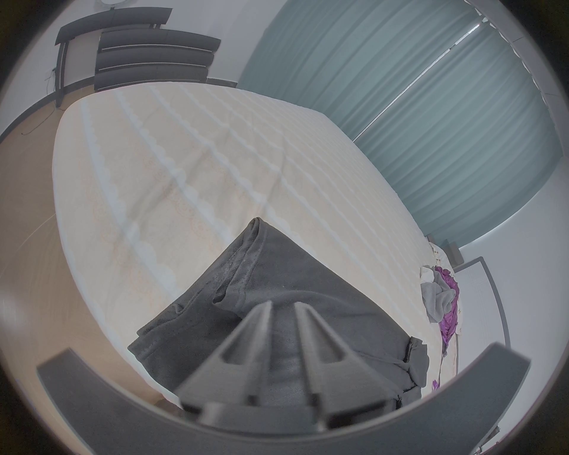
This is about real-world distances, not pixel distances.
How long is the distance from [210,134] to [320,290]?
0.964 ft

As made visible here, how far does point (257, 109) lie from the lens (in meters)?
0.41

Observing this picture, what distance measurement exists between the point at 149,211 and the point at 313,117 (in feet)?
3.19

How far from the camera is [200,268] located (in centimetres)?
13.5

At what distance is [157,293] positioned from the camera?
0.10m

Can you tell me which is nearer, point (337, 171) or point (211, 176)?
point (211, 176)

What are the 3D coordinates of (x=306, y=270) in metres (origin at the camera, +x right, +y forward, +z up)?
(0.024, 0.154, -0.044)

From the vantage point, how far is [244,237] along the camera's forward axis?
0.516 feet

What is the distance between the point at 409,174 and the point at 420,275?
1.20 m

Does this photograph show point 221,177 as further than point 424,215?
No

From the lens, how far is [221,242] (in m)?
0.16

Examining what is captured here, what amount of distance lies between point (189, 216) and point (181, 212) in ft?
0.03

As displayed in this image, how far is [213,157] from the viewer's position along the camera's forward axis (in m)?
0.21

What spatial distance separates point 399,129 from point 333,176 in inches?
52.65

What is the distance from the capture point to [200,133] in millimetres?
220

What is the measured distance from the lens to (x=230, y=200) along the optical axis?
0.630 ft

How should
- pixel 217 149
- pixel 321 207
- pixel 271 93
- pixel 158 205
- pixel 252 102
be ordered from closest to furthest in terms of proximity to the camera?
pixel 158 205 < pixel 217 149 < pixel 321 207 < pixel 252 102 < pixel 271 93

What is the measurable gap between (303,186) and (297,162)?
0.263ft

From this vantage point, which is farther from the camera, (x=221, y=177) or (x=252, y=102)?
(x=252, y=102)

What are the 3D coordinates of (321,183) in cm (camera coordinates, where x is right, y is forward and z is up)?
(9.1, 35.3, 10.5)

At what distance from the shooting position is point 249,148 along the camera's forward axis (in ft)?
0.89

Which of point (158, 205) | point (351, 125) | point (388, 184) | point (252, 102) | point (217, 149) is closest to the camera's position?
point (158, 205)

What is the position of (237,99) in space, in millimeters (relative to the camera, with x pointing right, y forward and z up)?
(-141, 376, 394)
